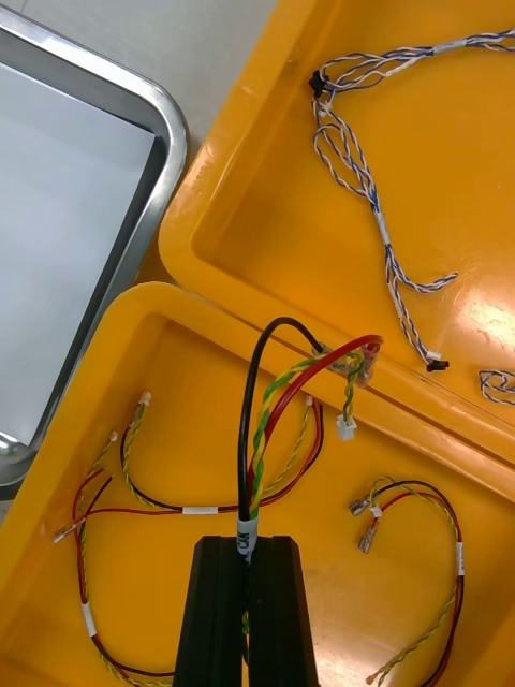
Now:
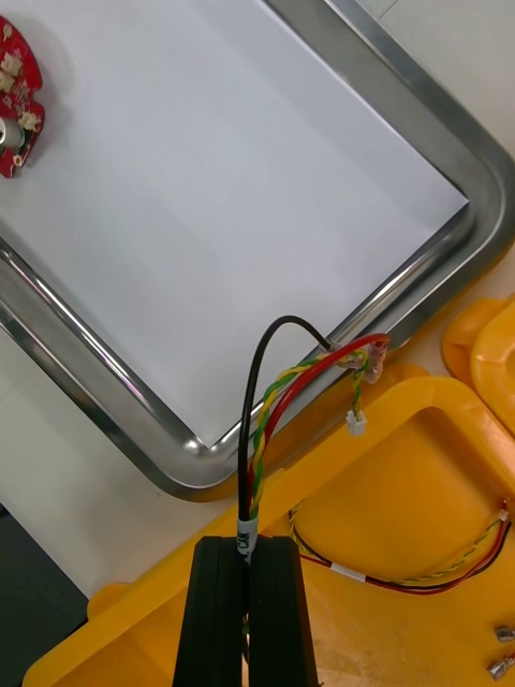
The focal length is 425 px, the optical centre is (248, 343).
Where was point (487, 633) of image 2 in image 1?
[345, 514]
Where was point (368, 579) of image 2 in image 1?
[221, 509]
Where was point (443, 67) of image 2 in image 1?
[94, 30]
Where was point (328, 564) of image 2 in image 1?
[178, 510]
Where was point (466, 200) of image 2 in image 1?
[153, 135]
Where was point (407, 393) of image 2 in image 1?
[121, 309]
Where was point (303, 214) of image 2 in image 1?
[24, 196]
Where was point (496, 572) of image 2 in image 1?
[328, 455]
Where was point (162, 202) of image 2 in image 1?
out of view
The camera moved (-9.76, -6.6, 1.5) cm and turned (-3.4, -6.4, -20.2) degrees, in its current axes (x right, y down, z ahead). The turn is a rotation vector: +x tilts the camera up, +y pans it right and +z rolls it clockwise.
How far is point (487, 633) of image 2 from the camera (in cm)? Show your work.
Match in image 1: (345, 514)
Lens distortion: too large to triangulate
Depth ≈ 26.7 cm
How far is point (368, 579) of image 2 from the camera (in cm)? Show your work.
Match in image 1: (221, 509)
Lens distortion: small
Without the rotation = (221, 509) rotated by (3.4, 6.4, 20.2) degrees = (218, 469)
Shift in x = 218 - 368 = -150 px
Pixels from centre = 218 - 248 = -30 px
Depth = (focal length * move right - pixels from centre * move ahead) / shift = (425 * (-9.76) - (-30) * 1.5) / (-150) = (-4148 - (-45)) / (-150) = -4103 / (-150) = 27.4 cm
